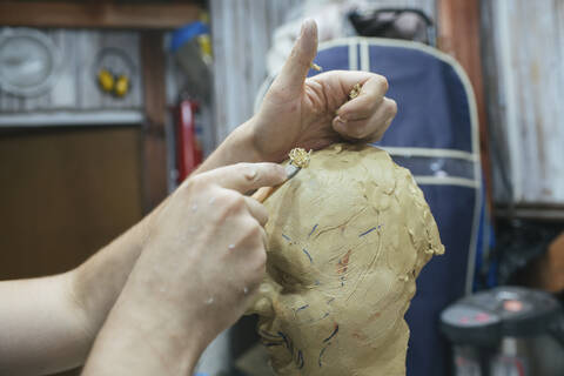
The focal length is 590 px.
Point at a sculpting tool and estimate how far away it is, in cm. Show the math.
Position in the image: (290, 172)
Endpoints: (256, 200), (310, 150)
Apparent size = sqrt((310 - 256)^2 + (200 - 150)^2) = 74 px
Real size ≈ 5.5 cm
Distance from the camera = focal length * real size / apparent size = 590 * 5.5 / 74 = 43.9 cm
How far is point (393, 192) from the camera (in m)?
0.46
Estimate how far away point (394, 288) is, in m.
0.44
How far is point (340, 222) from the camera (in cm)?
43.4
